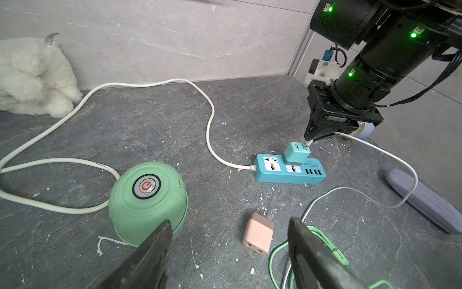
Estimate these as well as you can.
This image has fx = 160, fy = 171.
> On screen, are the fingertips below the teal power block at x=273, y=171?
Yes
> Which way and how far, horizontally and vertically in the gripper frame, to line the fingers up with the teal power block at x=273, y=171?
Right: 91 millimeters, then down: 124 millimeters
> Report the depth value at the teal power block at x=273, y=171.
Approximately 341 millimeters
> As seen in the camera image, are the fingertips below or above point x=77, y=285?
Above
